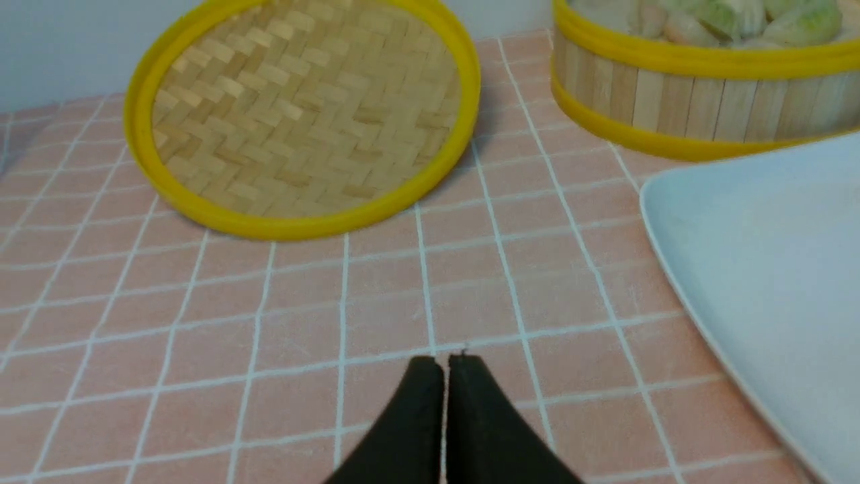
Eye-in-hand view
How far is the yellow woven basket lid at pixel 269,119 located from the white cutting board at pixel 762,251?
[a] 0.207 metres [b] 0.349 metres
[b] 0.349 metres
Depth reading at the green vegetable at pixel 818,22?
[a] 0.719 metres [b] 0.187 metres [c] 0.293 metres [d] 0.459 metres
[d] 0.459 metres
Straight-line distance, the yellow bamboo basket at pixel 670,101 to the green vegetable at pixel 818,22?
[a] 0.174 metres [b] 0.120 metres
[a] 0.174 metres
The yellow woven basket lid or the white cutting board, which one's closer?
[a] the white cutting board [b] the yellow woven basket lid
[a] the white cutting board
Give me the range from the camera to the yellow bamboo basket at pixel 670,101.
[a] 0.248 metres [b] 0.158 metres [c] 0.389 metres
[c] 0.389 metres
